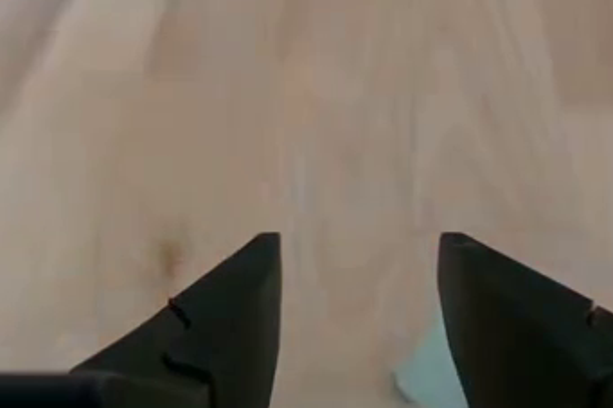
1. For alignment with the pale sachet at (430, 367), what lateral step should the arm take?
Right: 2.0 cm
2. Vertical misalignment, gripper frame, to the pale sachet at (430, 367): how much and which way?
Down: 4.1 cm
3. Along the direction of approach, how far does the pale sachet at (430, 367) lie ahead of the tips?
1.7 cm
